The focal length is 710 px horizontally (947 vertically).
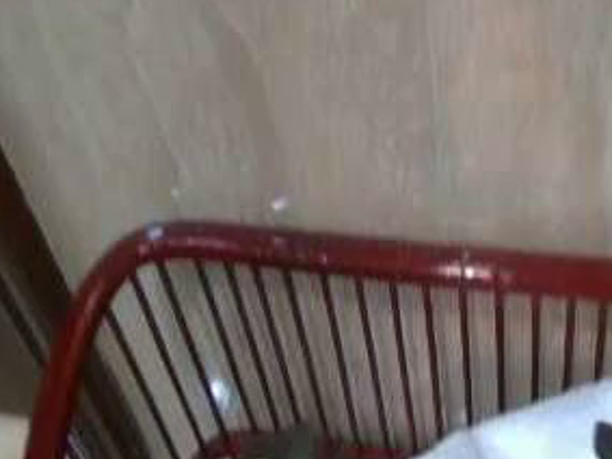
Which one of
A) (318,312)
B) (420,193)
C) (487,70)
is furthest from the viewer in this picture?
(318,312)

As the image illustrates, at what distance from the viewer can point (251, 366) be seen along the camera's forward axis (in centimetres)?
44.6

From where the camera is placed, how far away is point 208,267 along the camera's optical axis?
1.320ft

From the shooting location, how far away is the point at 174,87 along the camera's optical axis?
1.134ft

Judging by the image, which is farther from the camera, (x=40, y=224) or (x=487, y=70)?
(x=40, y=224)

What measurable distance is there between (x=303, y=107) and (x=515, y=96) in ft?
0.32

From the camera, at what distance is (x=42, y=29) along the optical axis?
350mm

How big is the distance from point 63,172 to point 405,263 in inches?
7.53

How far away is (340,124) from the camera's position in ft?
1.07

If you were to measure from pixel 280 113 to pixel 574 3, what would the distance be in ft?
0.46

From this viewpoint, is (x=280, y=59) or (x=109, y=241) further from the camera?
(x=109, y=241)

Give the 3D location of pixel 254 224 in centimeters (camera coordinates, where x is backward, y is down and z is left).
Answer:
(-38.3, -0.2, 2.6)

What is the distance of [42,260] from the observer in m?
0.44

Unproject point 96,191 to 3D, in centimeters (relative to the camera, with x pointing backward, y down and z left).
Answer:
(-40.5, -1.6, 11.2)

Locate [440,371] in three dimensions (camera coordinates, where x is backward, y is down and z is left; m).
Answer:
(-0.399, 0.061, -0.078)

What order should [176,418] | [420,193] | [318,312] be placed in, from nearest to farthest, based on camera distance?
1. [420,193]
2. [318,312]
3. [176,418]

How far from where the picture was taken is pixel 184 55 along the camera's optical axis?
33.2 cm

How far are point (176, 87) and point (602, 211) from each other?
8.09 inches

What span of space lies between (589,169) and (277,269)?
6.41 inches

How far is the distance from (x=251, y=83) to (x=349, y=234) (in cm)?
7.9

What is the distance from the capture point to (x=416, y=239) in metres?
0.35

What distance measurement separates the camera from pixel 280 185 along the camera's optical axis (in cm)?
36.0
